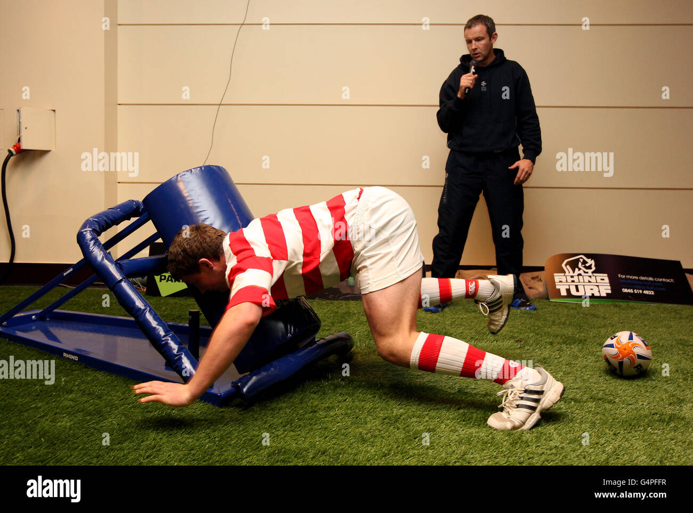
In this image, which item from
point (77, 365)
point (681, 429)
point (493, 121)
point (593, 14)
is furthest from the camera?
point (593, 14)

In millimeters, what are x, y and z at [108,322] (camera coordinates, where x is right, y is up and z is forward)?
(-1158, -319, 2473)

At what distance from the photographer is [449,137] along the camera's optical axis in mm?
3193

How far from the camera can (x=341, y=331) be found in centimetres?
238

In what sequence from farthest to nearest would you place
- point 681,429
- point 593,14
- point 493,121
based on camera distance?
1. point 593,14
2. point 493,121
3. point 681,429

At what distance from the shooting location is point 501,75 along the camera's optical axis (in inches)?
119

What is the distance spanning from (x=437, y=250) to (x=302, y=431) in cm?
188

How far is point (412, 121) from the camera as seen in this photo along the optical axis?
3.75 m

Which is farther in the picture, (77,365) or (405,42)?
(405,42)

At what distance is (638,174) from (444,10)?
185cm

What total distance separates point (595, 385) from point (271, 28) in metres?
3.20

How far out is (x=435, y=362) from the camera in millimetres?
1526

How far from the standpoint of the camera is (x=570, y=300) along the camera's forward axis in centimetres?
332

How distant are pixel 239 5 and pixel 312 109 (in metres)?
0.92

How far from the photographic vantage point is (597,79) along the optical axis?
3662mm

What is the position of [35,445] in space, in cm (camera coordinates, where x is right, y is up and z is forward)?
(-85, -52, 140)

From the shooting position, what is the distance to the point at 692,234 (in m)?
3.73

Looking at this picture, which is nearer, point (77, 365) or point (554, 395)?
point (554, 395)

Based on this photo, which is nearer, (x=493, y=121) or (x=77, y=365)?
(x=77, y=365)

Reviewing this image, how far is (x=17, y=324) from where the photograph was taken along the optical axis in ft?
8.05

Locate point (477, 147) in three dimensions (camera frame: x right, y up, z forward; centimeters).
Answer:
(78, 65, 304)

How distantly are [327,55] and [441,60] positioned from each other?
829mm

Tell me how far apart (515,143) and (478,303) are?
55.6 inches
